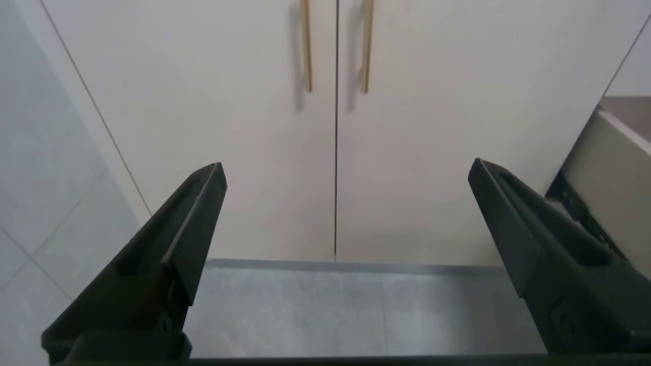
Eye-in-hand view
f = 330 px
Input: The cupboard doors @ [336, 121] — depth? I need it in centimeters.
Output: 54.0 centimeters
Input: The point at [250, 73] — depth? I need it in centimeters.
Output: 48.7 centimeters
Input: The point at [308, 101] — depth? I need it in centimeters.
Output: 51.5 centimeters
